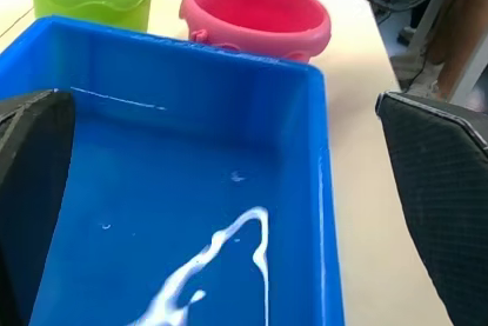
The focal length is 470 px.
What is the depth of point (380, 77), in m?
0.461
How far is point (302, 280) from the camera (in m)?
0.192
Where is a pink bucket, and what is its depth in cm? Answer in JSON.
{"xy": [245, 13], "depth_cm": 39.6}
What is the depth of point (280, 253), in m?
0.245
